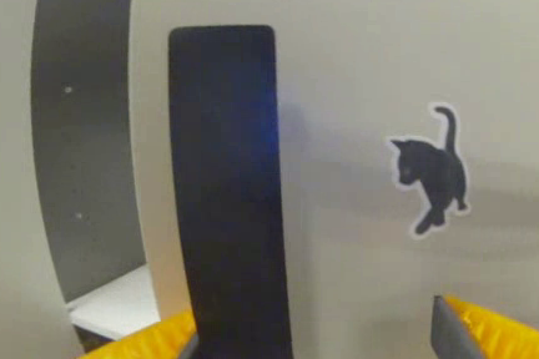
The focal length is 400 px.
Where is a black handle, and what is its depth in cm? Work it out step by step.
Position in the image: (227, 207)
Edges: (177, 218), (282, 212)
Apparent size = √((282 − 177)² + (218 − 212)²) = 105 px
True size ≈ 3.0 cm
Distance from the camera = focal length × true size / apparent size = 400 × 3.0 / 105 = 11.4 cm
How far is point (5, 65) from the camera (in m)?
0.278
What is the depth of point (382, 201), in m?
0.150
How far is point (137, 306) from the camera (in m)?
0.380
